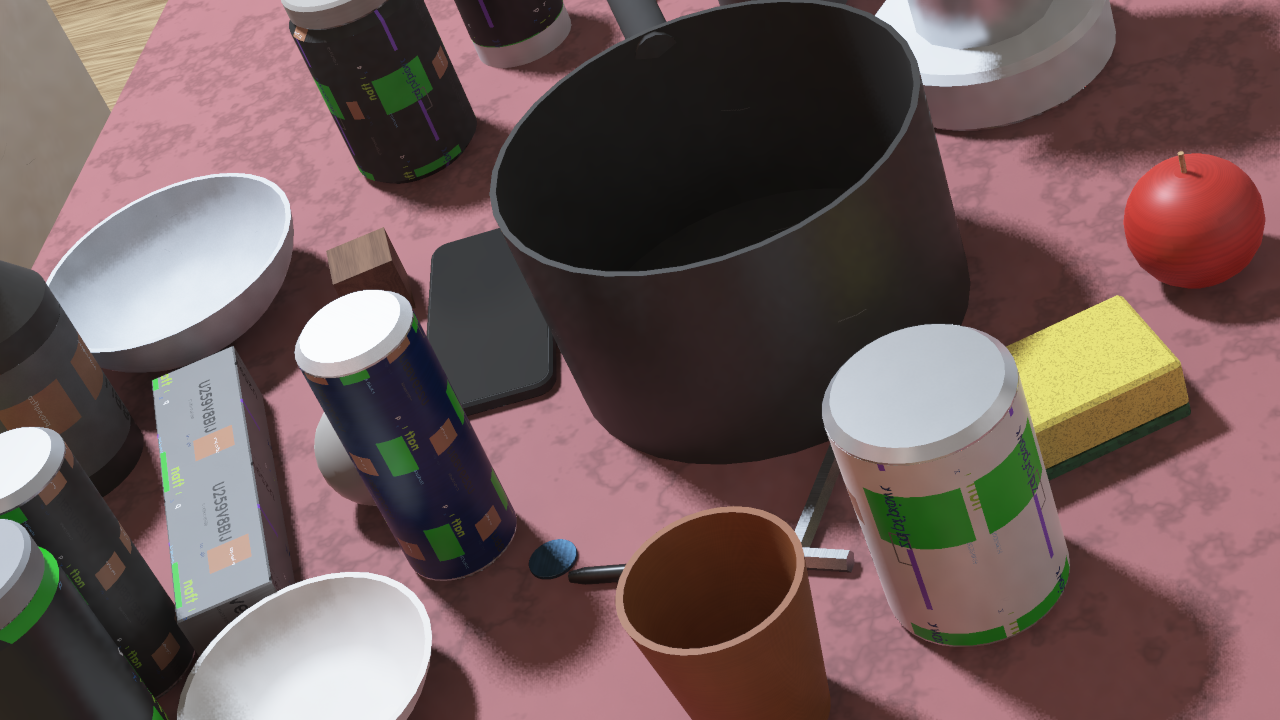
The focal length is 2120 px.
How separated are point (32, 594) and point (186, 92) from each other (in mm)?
621

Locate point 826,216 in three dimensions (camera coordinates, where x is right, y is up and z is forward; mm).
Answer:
(77, 59, 873)

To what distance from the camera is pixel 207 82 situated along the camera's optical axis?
1382 mm

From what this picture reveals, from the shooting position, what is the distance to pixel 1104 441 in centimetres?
87.6

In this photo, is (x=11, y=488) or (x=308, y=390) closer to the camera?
(x=11, y=488)

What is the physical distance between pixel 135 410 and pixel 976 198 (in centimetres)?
45.5

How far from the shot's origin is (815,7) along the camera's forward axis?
0.996m

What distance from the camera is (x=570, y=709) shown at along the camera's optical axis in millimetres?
870

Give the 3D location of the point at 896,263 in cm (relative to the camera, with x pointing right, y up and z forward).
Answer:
(11.0, 4.1, 91.1)

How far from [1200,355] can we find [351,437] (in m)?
0.363

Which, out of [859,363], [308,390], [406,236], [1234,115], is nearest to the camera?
[859,363]

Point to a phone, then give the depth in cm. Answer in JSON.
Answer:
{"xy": [487, 325], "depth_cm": 107.2}

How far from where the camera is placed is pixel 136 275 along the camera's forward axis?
47.25 inches

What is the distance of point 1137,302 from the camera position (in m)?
0.944

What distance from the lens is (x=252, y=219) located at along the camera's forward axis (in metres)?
1.191

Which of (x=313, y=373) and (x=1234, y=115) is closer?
(x=313, y=373)

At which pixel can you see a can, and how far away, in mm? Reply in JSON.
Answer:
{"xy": [92, 552], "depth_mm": 901}

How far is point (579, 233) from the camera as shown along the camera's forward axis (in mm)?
1042

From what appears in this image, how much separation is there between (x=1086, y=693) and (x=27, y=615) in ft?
1.330
